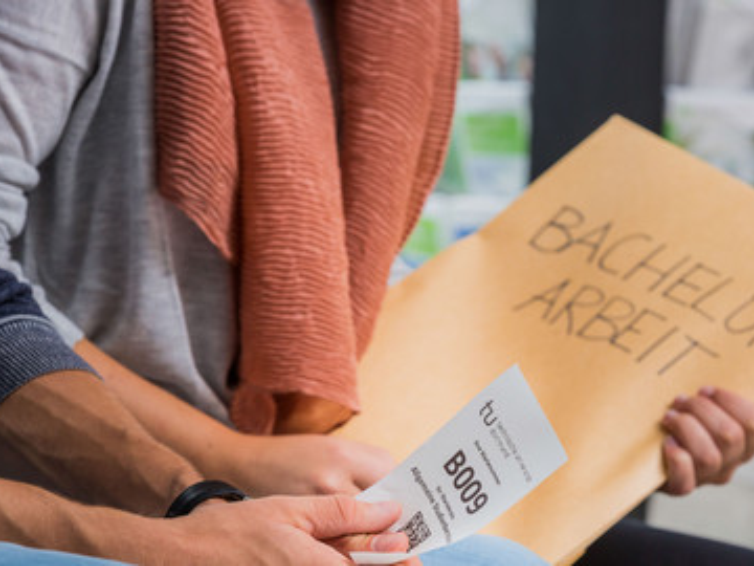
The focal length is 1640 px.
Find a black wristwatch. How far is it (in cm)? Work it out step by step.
Location: (202, 495)
Edge pixels: (168, 506), (235, 487)
Span in pixels = √((235 − 168)² + (506 − 487)²) = 70 px
True span ≈ 5.0 cm
Distance = focal length × true span ÷ span in pixels = 1640 × 5.0 ÷ 70 = 117.1 cm
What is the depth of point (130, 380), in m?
1.349
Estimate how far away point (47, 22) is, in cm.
121.2
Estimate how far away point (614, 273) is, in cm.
144.0
